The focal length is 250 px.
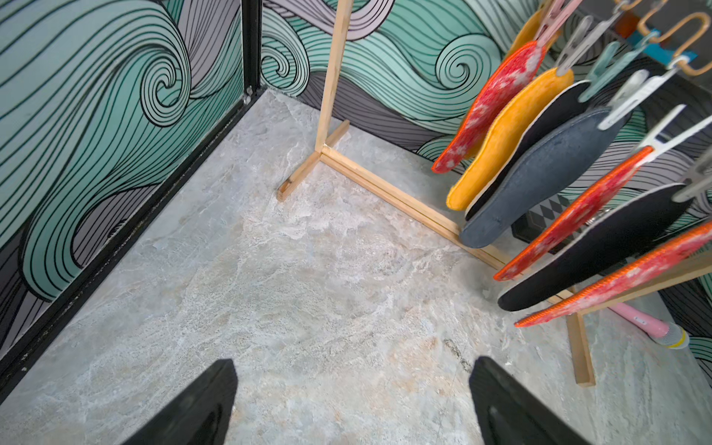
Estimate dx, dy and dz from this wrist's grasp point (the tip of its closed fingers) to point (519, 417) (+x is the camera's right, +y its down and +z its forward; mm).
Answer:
(45, -2, -28)

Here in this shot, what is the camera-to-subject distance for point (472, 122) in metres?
0.398

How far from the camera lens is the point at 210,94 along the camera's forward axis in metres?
0.470

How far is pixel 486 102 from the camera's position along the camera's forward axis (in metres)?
0.370

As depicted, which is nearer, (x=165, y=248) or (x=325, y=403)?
(x=325, y=403)

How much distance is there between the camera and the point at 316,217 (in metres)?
0.432

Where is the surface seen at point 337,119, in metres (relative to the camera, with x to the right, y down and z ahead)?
(-0.033, -0.242, 0.600)

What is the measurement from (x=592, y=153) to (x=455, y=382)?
335 mm

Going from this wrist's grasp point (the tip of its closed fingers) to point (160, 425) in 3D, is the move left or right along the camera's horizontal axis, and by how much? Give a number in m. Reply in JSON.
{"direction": "left", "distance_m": 0.049}

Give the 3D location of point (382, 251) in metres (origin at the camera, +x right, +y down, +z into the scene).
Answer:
(0.056, 0.042, 0.440)

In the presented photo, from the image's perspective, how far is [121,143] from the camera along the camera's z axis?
0.325m

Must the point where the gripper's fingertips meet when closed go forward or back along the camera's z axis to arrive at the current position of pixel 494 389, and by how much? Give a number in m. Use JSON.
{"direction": "back", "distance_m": 0.017}

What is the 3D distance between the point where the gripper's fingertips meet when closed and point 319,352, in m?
0.255

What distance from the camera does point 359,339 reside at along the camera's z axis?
0.350 meters

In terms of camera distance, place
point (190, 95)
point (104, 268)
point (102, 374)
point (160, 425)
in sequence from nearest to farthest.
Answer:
point (160, 425), point (102, 374), point (104, 268), point (190, 95)

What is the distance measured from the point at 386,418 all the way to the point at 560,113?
41.8 centimetres

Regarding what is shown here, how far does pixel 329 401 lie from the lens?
0.990 ft

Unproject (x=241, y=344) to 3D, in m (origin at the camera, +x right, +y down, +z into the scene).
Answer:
(-0.133, 0.134, 0.302)

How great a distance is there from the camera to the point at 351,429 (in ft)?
0.964

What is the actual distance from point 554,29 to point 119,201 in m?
0.611

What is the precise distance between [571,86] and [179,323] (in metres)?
0.535

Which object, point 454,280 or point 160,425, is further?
point 454,280

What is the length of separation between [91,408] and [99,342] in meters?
0.058

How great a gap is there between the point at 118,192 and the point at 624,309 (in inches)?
37.94

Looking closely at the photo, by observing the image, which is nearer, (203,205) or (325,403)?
(325,403)

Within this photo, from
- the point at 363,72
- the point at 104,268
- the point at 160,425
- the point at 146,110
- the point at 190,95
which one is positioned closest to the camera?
the point at 160,425

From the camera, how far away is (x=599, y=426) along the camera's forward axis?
399mm
